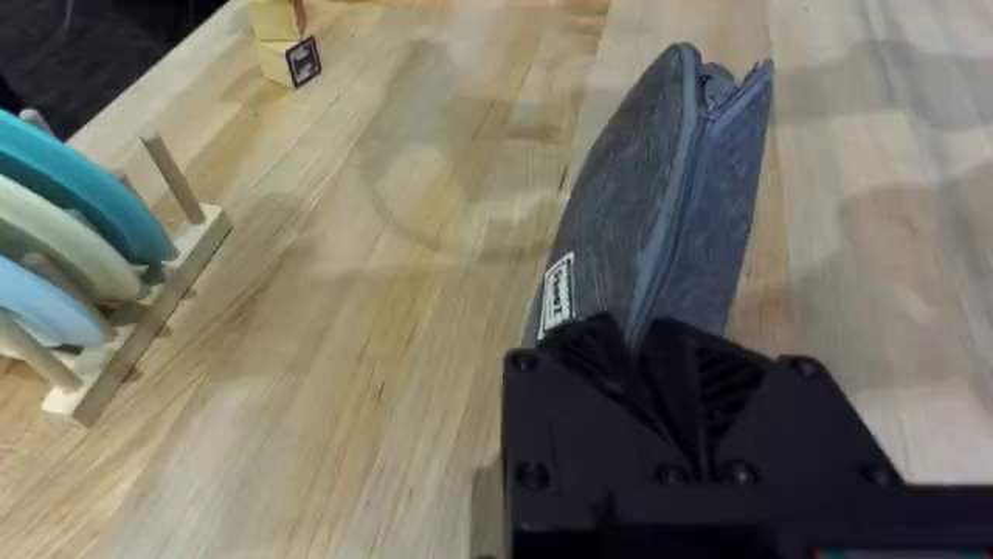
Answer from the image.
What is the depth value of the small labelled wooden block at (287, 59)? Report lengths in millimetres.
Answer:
388 mm or so.
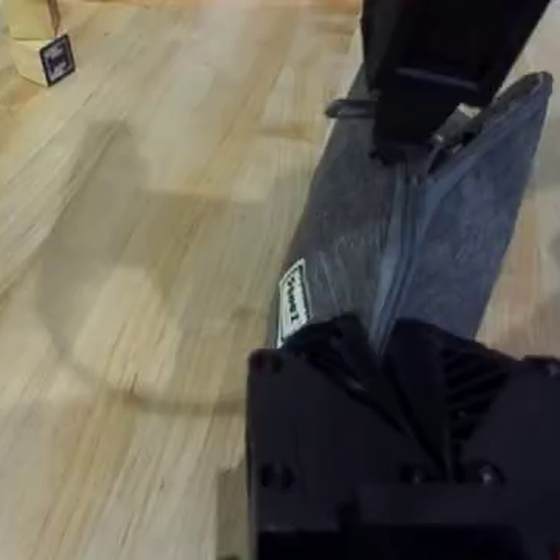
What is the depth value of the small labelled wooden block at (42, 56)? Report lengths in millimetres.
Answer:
393 mm or so.
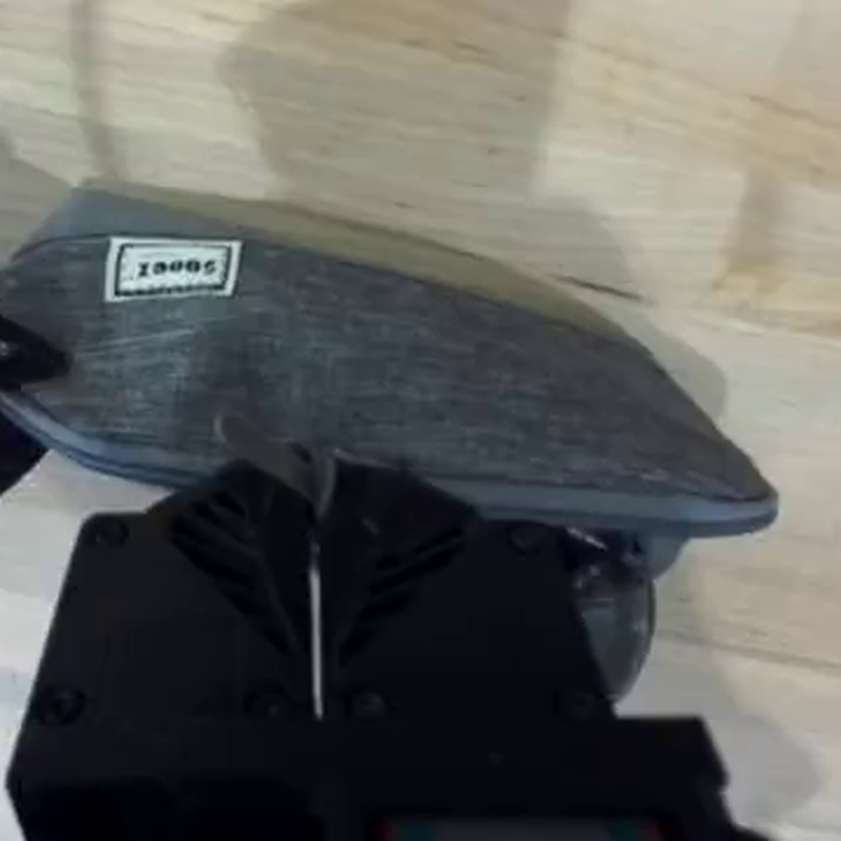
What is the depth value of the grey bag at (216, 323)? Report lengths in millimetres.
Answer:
234 mm or so.
